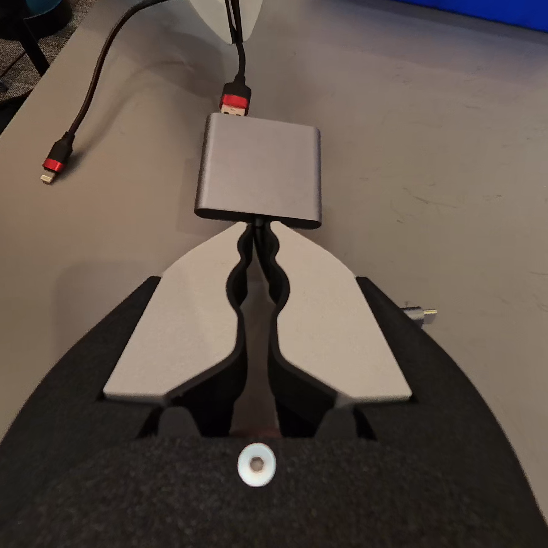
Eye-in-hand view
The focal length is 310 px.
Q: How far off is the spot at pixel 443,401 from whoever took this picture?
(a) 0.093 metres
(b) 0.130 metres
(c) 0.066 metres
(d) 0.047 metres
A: (c)
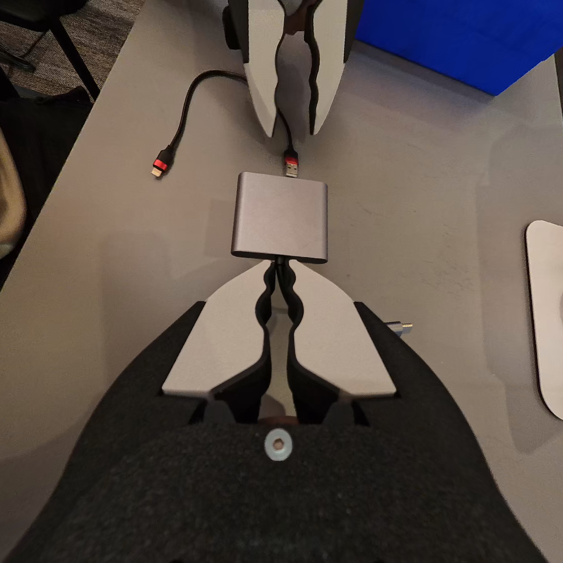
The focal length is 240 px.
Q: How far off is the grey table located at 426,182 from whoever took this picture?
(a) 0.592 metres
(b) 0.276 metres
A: (b)
